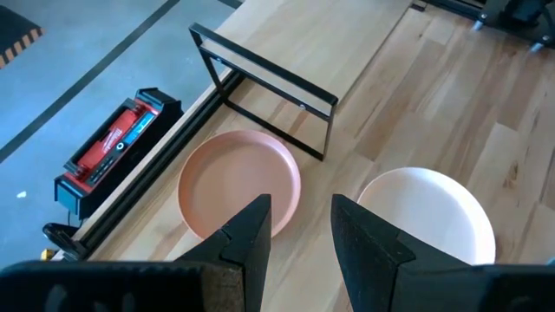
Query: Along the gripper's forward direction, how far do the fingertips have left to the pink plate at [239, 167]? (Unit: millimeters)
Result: 323 mm
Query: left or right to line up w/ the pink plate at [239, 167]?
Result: left
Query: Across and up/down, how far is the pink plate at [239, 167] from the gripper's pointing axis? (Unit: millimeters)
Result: left: 75 mm, down: 113 mm
